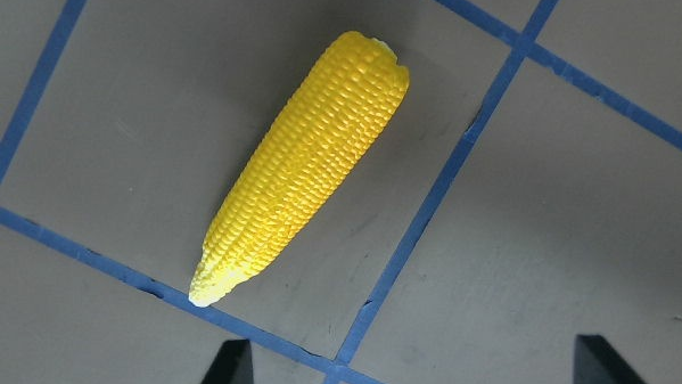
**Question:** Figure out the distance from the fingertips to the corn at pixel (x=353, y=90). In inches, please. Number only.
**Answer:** 5.7

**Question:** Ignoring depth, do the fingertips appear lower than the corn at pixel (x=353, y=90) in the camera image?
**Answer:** yes

